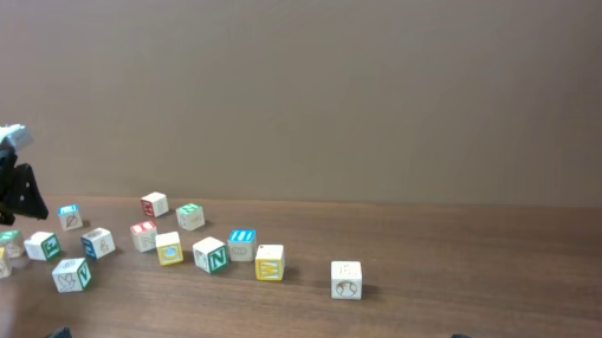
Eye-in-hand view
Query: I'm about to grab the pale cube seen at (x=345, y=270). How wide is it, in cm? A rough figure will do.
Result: 3 cm
